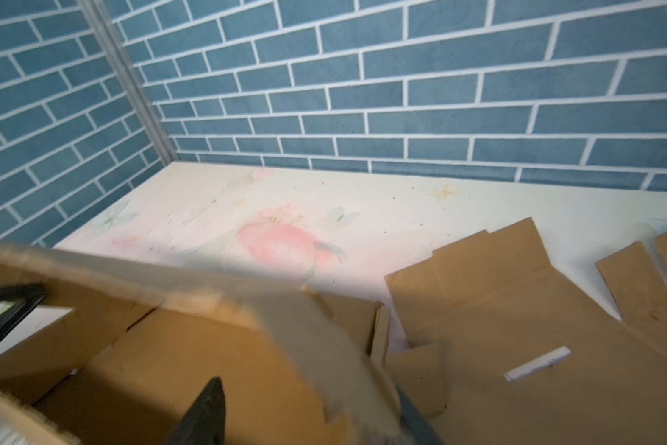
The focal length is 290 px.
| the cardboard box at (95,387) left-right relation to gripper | left |
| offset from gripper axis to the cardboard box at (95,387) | 18.1 cm left; 15.3 cm down |
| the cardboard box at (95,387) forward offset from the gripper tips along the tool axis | 11.1 cm |
